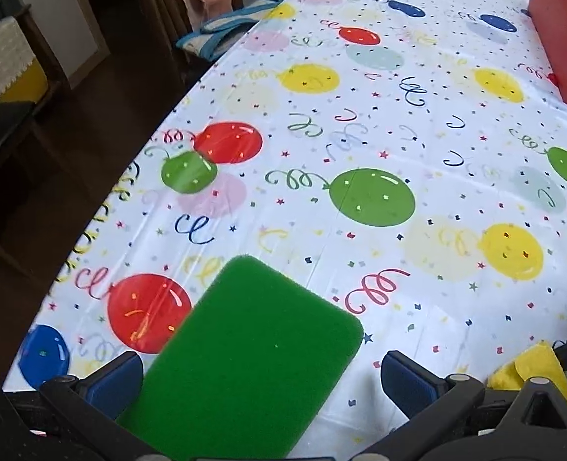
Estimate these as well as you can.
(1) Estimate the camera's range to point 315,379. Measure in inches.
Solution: 5.5 in.
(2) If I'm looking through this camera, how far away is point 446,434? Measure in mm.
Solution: 70 mm.
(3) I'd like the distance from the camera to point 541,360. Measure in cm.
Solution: 14.5 cm.
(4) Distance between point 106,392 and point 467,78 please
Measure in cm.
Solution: 34.9 cm.
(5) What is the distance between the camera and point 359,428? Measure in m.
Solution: 0.152 m.
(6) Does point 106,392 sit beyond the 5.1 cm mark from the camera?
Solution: Yes.
